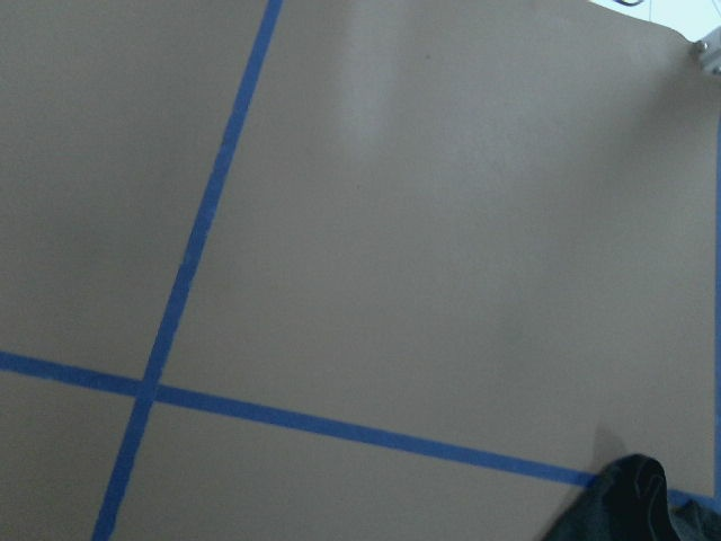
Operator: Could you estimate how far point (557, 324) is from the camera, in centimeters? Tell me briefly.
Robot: Point (557, 324) appears at a camera distance of 37.1 centimeters.
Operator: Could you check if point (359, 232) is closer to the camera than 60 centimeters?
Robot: Yes.
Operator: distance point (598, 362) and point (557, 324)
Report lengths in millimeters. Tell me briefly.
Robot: Measured point to point, point (598, 362) and point (557, 324) are 41 millimeters apart.
